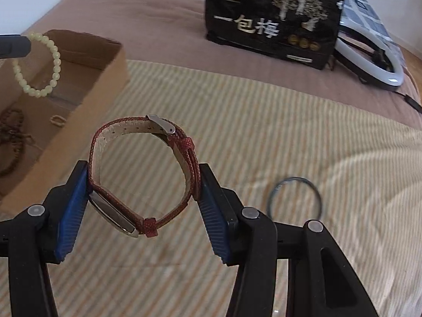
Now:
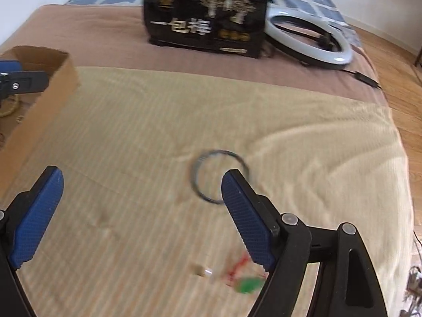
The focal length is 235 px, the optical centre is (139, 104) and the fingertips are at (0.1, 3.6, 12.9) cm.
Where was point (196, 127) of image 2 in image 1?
[269, 147]
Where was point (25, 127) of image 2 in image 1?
[65, 132]
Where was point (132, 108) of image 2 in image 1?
[197, 117]
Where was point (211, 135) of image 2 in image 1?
[285, 157]
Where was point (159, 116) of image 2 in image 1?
[228, 130]
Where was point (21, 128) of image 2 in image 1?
[61, 134]
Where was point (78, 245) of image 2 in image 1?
[133, 284]
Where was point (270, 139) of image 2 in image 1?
[340, 166]
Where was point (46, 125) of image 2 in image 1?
[90, 129]
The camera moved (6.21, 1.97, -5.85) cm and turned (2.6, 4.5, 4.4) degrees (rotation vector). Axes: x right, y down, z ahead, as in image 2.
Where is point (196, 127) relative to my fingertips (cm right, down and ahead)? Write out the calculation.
Match in image 1: (269, 147)
Lens distortion: too large to triangulate
Estimated depth ≈ 31.3 cm
Right of the camera = (x − centre x) × depth ÷ focal length = (196 − 139) × 31.3 ÷ 235 = 7.6 cm
Down from the camera = (y − centre y) × depth ÷ focal length = (127 − 104) × 31.3 ÷ 235 = 3.1 cm
From the fingertips = (right, down, depth) − fingertips = (7.6, 3.1, 31.3) − (0.1, 3.6, 12.9) = (7.5, -0.5, 18.4) cm
Is that point where the fingertips would close? no
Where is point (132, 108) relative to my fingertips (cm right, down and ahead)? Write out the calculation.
Match in image 1: (197, 117)
Lens distortion: small
With the camera's turn undone = (197, 117) rotated by (-2.6, -4.5, -4.4) degrees = (179, 124)
Parallax in x = 179 − 132 = 47 px
Pixels from centre = 179 − 139 = 40 px
Depth = (focal length × move right − pixels from centre × move ahead) ÷ parallax = (235 × 6.21 − 40 × (-5.85)) ÷ 47 = (1459.35 − (-234)) ÷ 47 = 1693.35 ÷ 47 = 36.0 cm
Right of the camera = (x − centre x) × depth ÷ focal length = (132 − 139) × 36.0 ÷ 235 = -1.1 cm
Down from the camera = (y − centre y) × depth ÷ focal length = (108 − 104) × 36.0 ÷ 235 = 0.6 cm
From the fingertips = (right, down, depth) − fingertips = (-1.1, 0.6, 36.0) − (0.1, 3.6, 12.9) = (-1.2, -3.0, 23.1) cm
Is that point where the fingertips would close? no
